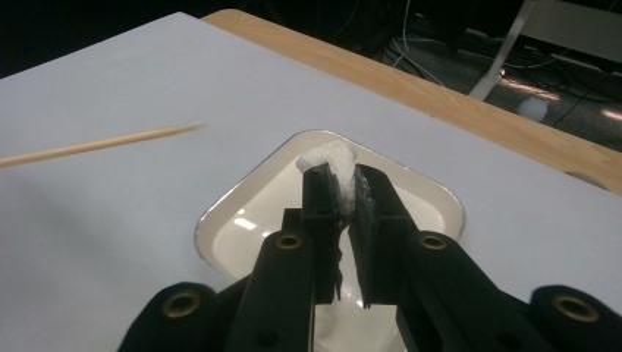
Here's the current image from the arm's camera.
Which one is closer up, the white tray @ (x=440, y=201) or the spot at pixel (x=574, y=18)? The white tray @ (x=440, y=201)
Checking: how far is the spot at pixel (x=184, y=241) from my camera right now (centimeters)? 22.5 cm
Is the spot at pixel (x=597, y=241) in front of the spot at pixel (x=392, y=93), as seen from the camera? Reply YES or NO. YES
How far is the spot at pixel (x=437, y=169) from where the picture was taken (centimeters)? 28.0 cm
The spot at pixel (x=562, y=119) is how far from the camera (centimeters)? 136.9 cm
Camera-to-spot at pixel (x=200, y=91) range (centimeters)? 34.4 cm
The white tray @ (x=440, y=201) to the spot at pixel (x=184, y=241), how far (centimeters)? 19.1 cm
